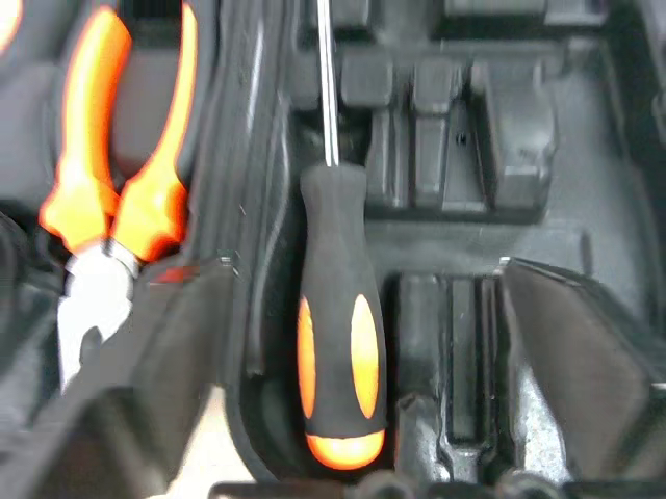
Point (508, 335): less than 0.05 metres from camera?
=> no
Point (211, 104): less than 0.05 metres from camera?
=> no
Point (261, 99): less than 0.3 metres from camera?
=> yes
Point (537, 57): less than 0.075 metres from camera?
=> no
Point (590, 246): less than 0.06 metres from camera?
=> no
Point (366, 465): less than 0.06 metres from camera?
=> no
